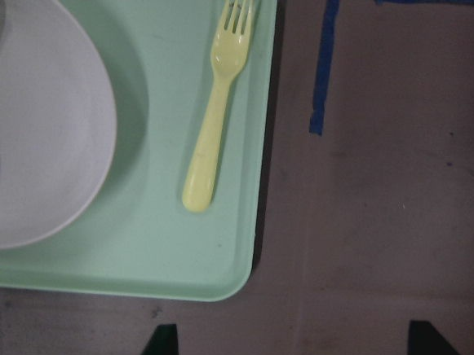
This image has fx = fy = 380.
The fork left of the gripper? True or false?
true
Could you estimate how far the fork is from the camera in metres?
0.273
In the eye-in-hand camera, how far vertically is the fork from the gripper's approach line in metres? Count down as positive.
-0.153
